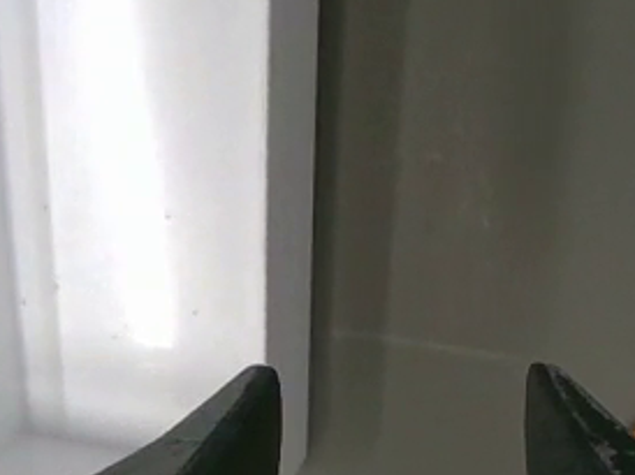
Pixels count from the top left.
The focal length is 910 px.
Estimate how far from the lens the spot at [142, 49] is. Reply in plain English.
The camera's distance to the spot at [142, 49] comes out to 26.7 cm.
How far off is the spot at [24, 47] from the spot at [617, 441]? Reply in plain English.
The vector from the spot at [617, 441] to the spot at [24, 47] has a length of 22.8 cm.
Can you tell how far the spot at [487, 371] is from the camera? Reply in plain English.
By my estimate, the spot at [487, 371] is 26.2 cm from the camera.
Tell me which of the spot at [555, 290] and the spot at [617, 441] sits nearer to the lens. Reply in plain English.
Of the spot at [555, 290] and the spot at [617, 441], the camera is closer to the spot at [617, 441].
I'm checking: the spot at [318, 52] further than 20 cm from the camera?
yes
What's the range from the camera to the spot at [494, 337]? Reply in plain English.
The estimated depth of the spot at [494, 337] from the camera is 25.9 cm.
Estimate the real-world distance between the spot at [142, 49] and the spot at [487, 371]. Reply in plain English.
From the spot at [142, 49] to the spot at [487, 371] it is 13.6 cm.
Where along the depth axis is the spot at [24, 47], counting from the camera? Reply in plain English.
The depth at the spot at [24, 47] is 28.0 cm.
